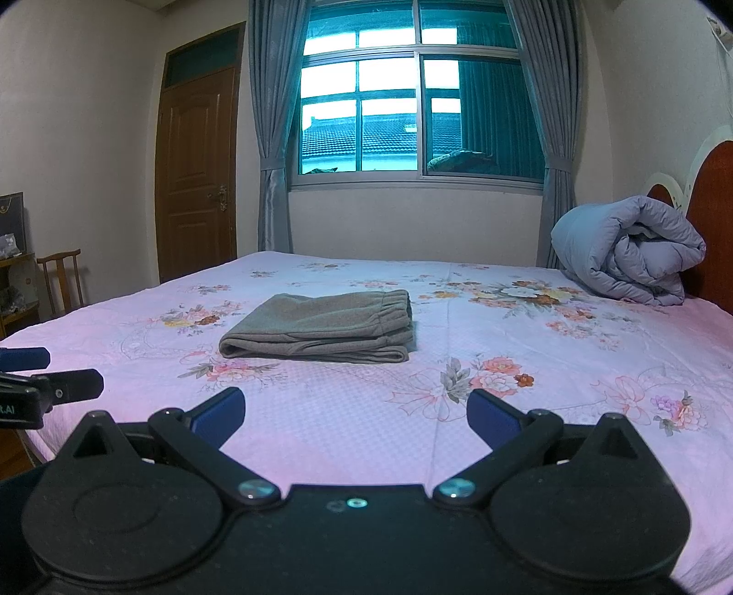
### Estimate the camera's range to the wooden door at [197, 179]. (in feet)
approximately 7.1 feet

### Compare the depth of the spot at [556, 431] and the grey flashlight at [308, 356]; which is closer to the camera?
not in view

### camera to the spot at [393, 240] distance pls
(in feet)
approximately 6.5 feet

### Compare the depth of the spot at [628, 360] and the spot at [375, 43]. Which is farther?
the spot at [375, 43]

